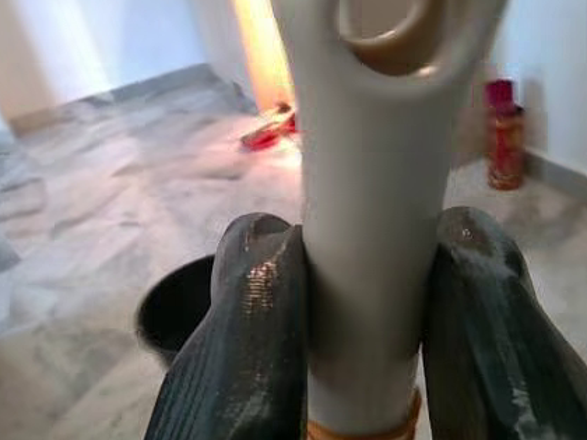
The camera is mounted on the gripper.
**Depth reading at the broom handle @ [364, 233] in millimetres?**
75 mm or so.

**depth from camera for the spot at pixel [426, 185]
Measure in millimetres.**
Close to 73 mm.

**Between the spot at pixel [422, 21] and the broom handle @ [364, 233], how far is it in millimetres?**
~28 mm

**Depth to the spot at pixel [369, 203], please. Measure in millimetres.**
It's about 72 mm away.

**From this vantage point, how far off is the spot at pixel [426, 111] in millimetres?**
Depth: 65 mm.

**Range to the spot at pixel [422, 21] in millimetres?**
Roughly 67 mm from the viewpoint.

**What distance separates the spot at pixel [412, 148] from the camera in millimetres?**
The depth is 68 mm.

